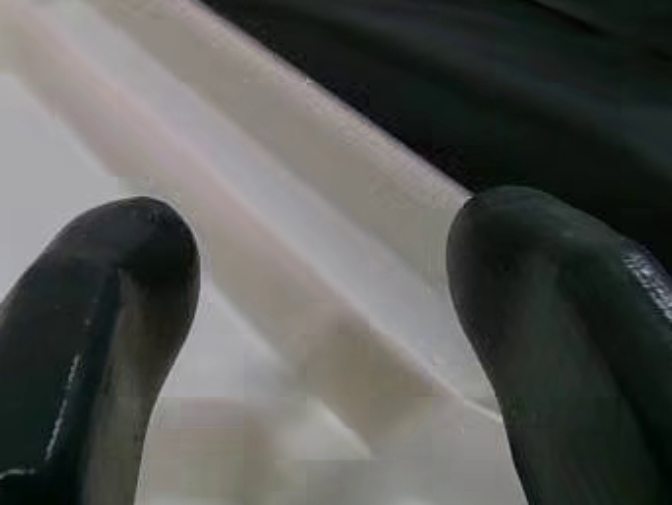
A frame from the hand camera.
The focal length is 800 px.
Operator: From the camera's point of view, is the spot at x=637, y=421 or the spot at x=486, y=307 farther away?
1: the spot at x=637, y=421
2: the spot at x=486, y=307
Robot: 2
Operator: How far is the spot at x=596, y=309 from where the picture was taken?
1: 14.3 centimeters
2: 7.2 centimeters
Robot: 2
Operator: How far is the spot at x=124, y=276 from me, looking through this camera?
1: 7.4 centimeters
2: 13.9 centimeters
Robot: 1
